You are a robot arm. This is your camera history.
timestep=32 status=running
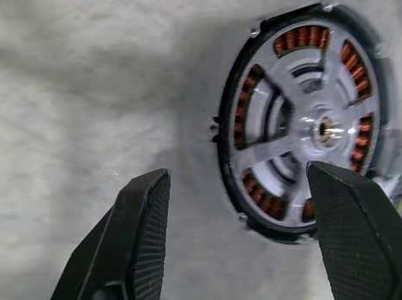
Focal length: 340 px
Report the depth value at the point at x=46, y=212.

11 cm.

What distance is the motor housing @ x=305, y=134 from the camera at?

13 cm.

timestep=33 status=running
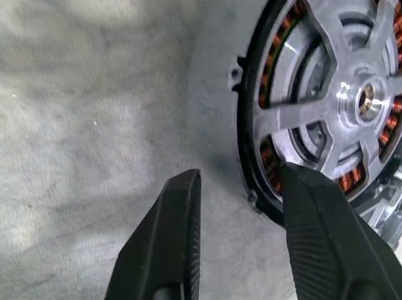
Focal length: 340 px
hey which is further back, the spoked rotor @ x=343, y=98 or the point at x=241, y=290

The point at x=241, y=290.

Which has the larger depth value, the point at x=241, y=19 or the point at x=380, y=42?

The point at x=380, y=42.

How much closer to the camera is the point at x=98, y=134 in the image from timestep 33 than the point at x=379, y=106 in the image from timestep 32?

6 cm.

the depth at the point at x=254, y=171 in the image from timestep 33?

10 cm.

